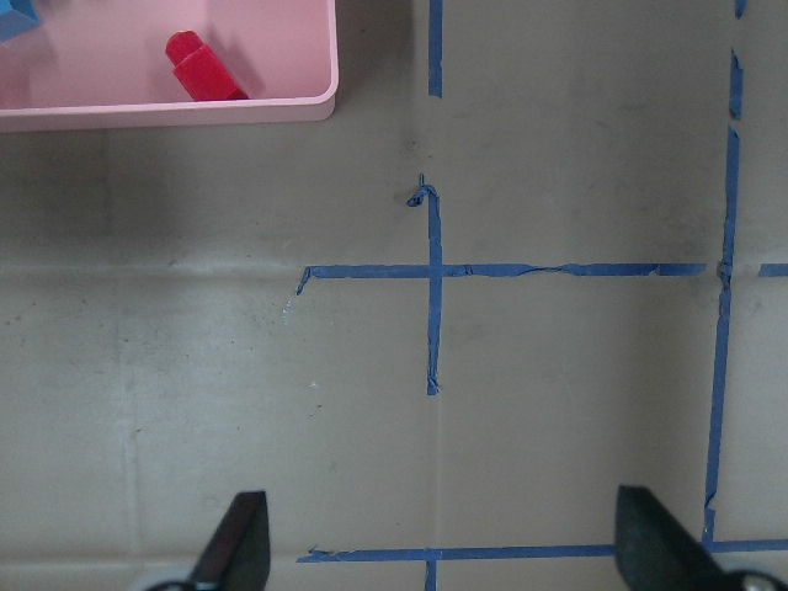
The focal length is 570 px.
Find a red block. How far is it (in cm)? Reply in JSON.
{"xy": [201, 73], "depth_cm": 40.2}
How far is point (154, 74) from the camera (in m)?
0.431
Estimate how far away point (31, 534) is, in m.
0.471
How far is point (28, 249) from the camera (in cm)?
44.4
